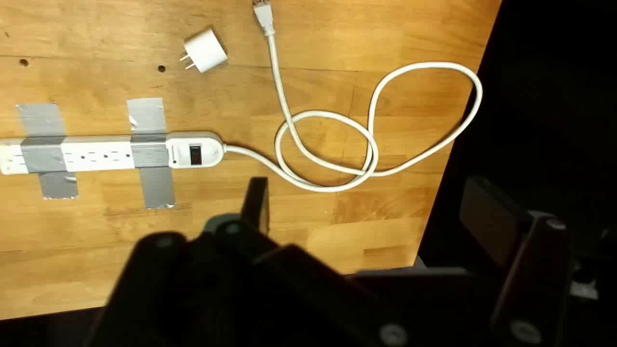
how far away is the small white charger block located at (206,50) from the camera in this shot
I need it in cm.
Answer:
~45.8 cm
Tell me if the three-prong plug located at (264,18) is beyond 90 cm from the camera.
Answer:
no
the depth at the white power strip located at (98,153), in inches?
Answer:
~19.5 in
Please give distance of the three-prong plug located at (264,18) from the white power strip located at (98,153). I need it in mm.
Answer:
~296 mm
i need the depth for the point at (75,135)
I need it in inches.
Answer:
~19.9 in
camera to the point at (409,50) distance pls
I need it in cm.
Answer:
~55.9 cm
